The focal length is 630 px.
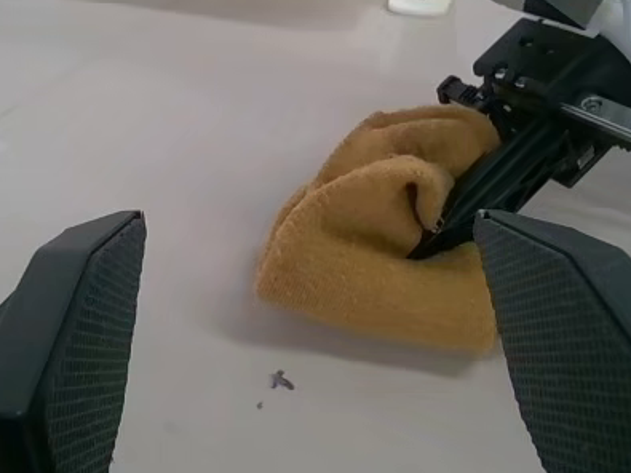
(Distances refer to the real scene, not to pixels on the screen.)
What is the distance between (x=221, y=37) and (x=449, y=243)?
251mm

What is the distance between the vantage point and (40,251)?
0.08 m

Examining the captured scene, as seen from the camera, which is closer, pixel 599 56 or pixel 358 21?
pixel 599 56

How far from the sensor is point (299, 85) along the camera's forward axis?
35.6cm

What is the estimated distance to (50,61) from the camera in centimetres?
37.5

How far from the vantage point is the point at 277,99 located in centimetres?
34.1

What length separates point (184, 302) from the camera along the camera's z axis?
220mm

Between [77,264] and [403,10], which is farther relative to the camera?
[403,10]

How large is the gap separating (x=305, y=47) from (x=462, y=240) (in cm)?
21.7

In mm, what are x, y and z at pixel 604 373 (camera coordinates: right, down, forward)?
(31, 15, 73)

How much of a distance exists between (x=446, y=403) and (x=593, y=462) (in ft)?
0.40

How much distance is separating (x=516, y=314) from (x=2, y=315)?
0.223 feet

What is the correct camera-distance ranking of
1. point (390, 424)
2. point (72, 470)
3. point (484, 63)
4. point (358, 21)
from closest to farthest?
point (72, 470), point (390, 424), point (484, 63), point (358, 21)

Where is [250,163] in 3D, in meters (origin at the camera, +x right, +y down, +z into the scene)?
(-0.031, -0.034, 0.291)

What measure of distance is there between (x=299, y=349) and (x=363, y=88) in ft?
0.63

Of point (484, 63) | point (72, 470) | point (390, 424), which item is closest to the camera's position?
point (72, 470)

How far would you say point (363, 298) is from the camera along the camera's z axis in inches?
8.36

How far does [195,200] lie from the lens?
0.27 metres

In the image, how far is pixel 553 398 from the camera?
0.09 m

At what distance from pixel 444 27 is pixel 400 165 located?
0.25m

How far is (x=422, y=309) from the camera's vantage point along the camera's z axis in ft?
0.69

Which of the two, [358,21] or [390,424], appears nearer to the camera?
[390,424]

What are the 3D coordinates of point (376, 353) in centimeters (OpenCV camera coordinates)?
(1.9, 3.7, 20.7)
